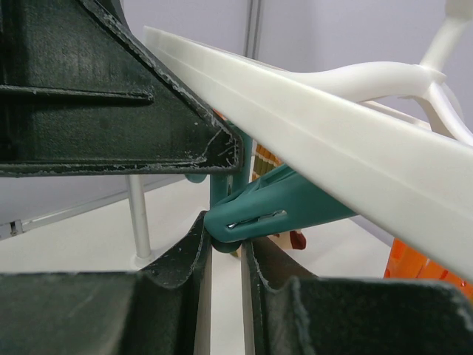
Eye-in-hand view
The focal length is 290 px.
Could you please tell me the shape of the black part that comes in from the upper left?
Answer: It is an angular, roughly triangular wedge that narrows toward the right.
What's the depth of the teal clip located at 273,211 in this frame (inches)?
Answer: 3.6 inches.
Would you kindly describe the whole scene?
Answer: This is a close-up view in which dark gripper fingers reach up from the bottom edge toward a teal plastic piece. A long white bar and white tubes cross the upper right, and an angular black part fills the upper left. Some orange items and pale surfaces can be seen behind them.
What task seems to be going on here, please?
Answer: Handling a clip at a white rack
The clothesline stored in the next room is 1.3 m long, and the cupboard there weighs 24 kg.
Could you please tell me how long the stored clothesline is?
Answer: 1.3 m
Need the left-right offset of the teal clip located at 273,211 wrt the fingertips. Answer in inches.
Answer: Right: 0.6 inches.
